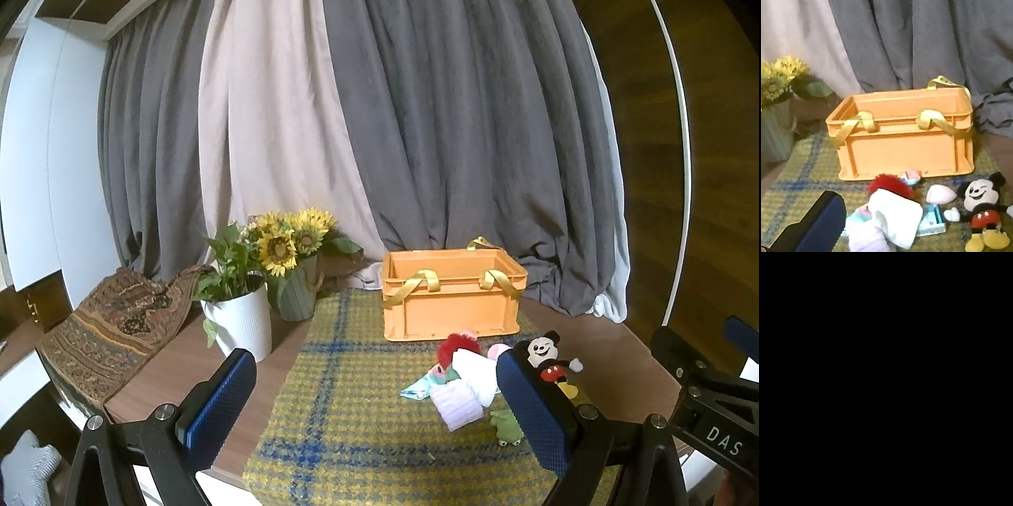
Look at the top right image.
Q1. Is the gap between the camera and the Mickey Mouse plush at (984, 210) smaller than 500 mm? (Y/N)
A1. Y

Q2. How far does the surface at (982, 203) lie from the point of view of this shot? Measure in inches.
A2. 16.6 in

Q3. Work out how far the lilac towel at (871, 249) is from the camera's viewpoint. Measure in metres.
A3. 0.376 m

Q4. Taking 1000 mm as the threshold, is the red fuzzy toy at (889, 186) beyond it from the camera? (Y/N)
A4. N

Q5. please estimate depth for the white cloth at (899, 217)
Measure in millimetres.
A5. 417 mm

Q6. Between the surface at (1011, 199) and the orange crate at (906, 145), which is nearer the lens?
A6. the surface at (1011, 199)

